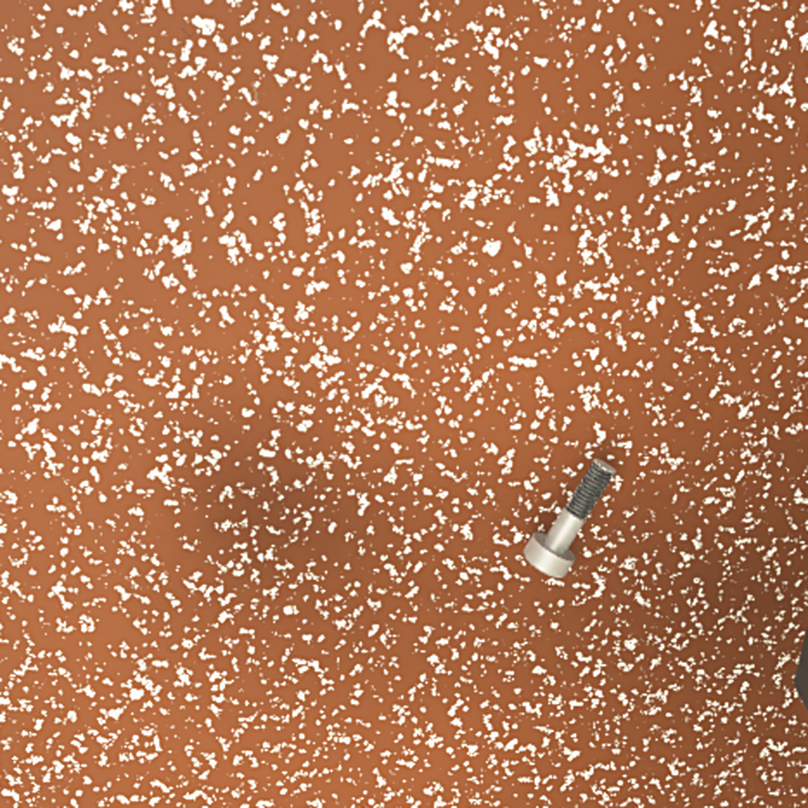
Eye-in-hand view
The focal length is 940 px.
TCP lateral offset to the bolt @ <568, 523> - Right: 3.7 cm.
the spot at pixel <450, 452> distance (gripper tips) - 7.3 cm.
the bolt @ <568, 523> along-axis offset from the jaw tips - 6.3 cm.
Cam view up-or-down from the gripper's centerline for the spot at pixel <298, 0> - Up.
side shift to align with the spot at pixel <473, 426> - Right: 1.8 cm.
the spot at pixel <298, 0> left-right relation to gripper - Left.
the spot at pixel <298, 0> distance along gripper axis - 7.7 cm.
